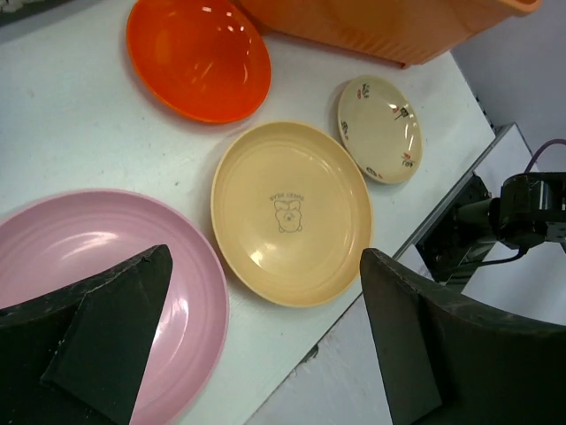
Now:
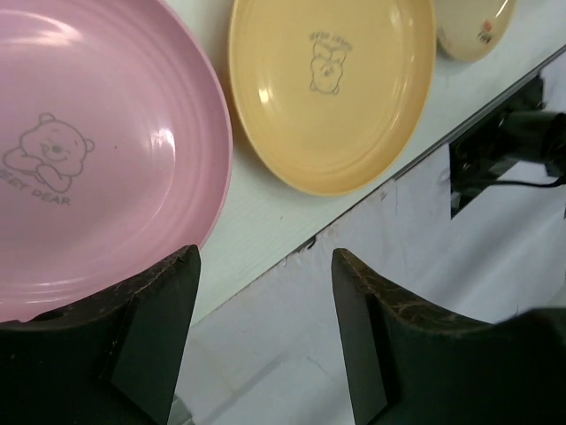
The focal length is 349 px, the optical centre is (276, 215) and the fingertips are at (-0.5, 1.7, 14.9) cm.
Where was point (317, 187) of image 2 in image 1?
[306, 300]
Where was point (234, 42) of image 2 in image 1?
[215, 212]
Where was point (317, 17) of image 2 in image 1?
[272, 185]
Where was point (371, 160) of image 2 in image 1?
[344, 270]
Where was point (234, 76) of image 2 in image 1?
[219, 235]
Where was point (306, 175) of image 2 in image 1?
[294, 294]
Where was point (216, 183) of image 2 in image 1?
[218, 323]
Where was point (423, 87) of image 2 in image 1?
[366, 209]
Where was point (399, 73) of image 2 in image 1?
[346, 204]
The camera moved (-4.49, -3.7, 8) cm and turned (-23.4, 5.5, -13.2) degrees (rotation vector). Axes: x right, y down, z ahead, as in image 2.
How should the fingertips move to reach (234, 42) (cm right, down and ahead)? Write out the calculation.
Same point in image 1: (215, 212)
Lens distortion: small
Without the rotation = (215, 212) rotated by (23.4, -5.5, 13.2) degrees = (192, 39)
Disparity in x = 192 - 234 = -42 px
Pixels from centre = 192 - 276 = -84 px
Depth = (focal length * move right - pixels from centre * move ahead) / disparity = (349 * (-4.49) - (-84) * 8) / (-42) = (-1567.01 - (-672)) / (-42) = -895.01 / (-42) = 21.3 cm
Right of the camera: about -2.6 cm
Down from the camera: about -10.7 cm
From the fingertips = (right, down, depth) - fingertips = (-2.6, -10.7, 21.3) - (-0.5, 1.7, 14.9) = (-2.1, -12.4, 6.4) cm
Between the fingers? no
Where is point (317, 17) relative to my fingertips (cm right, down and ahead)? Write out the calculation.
Same point in image 1: (272, 185)
Lens distortion: small
Without the rotation = (272, 185) rotated by (23.4, -5.5, 13.2) degrees = (261, 23)
Disparity in x = 261 - 317 = -56 px
Pixels from centre = 261 - 276 = -15 px
Depth = (focal length * move right - pixels from centre * move ahead) / disparity = (349 * (-4.49) - (-15) * 8) / (-56) = (-1567.01 - (-120)) / (-56) = -1447.01 / (-56) = 25.8 cm
Right of the camera: about 3.1 cm
Down from the camera: about -14.8 cm
From the fingertips = (right, down, depth) - fingertips = (3.1, -14.8, 25.8) - (-0.5, 1.7, 14.9) = (3.6, -16.5, 10.9) cm
Between the fingers? no
